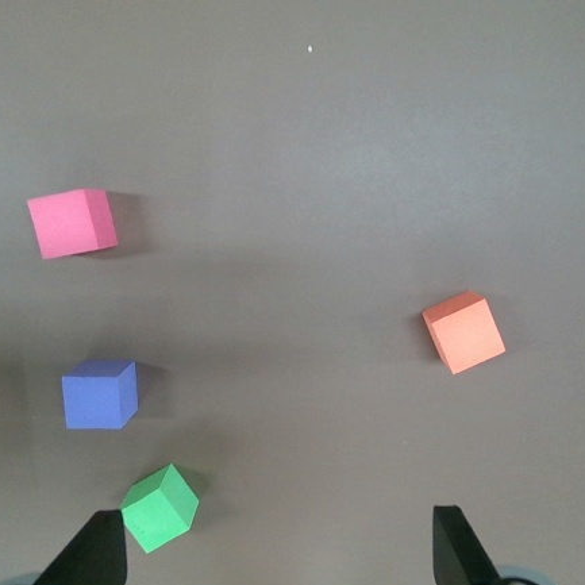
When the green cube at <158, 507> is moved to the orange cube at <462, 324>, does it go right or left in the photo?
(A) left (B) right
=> B
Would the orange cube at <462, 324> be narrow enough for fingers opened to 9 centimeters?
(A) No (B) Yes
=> B
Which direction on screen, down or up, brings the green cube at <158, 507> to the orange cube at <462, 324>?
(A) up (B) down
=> A
